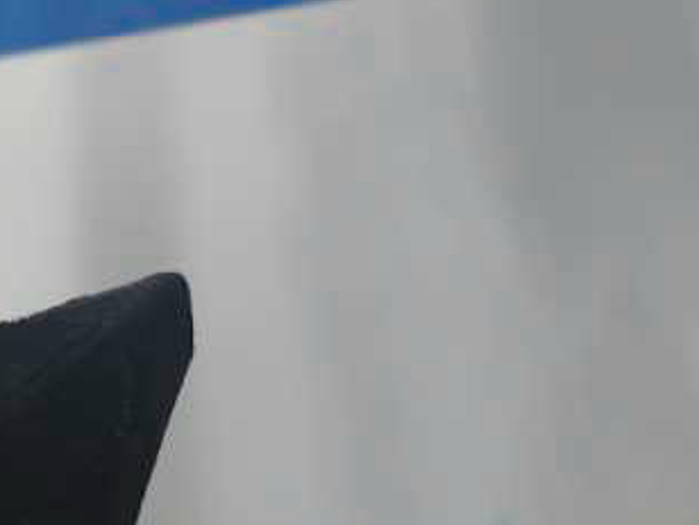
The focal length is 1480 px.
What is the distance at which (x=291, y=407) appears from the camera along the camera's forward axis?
41.6cm

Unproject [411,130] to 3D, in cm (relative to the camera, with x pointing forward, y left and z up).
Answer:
(47.0, -2.0, 4.2)

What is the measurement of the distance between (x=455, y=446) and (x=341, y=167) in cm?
10.8

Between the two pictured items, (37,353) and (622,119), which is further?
(622,119)

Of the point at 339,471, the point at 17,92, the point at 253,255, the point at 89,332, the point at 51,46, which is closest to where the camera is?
the point at 89,332

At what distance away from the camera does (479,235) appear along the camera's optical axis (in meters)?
0.442

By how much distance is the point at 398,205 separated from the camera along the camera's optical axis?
453 millimetres

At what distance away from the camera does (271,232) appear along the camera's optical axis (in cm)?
45.4

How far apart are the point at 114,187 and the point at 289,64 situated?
72 mm

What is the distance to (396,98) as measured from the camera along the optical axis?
0.479 metres

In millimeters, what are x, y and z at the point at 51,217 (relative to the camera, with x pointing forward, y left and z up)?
(472, 94, 14)

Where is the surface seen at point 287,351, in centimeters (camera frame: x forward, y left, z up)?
(42.8, 1.8, -2.6)

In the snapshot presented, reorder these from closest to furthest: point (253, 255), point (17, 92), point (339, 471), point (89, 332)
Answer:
point (89, 332)
point (339, 471)
point (253, 255)
point (17, 92)

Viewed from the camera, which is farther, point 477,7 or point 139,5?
point 139,5

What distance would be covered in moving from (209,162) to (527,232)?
4.19 inches

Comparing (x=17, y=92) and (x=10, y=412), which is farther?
(x=17, y=92)

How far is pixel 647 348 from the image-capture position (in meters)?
0.409

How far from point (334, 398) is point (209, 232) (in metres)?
0.074

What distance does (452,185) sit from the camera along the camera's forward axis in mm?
455

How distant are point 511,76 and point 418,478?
0.484ft

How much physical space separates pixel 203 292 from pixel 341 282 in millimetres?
42

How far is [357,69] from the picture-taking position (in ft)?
1.604

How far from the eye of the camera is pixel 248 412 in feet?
1.369
